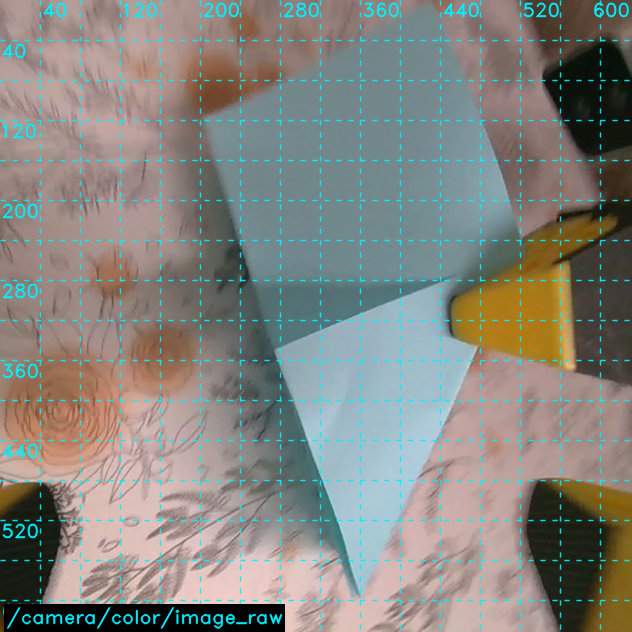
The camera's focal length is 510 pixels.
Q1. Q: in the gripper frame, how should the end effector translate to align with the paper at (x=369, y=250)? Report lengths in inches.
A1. right 1.1 in; up 0.5 in

